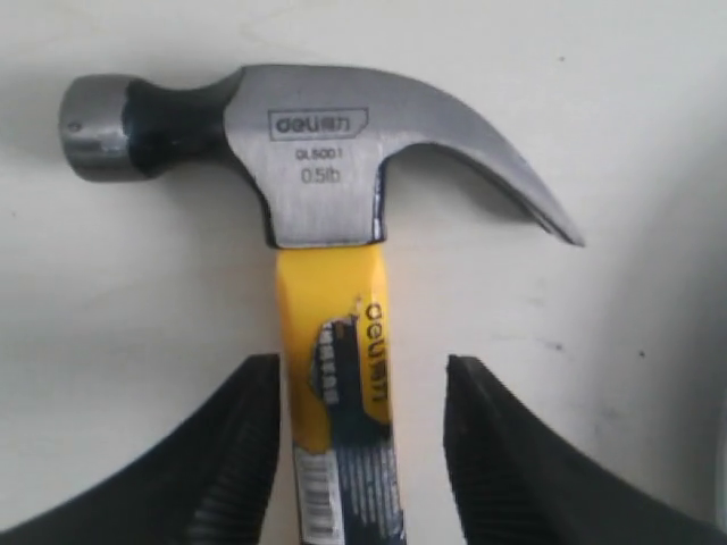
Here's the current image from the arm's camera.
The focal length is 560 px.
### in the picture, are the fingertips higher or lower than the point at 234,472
The fingertips are higher in the picture.

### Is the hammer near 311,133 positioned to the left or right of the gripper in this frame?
Hmm, left.

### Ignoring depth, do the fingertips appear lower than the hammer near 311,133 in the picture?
Yes.

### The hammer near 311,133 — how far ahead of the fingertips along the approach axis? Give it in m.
Around 0.006 m to go.

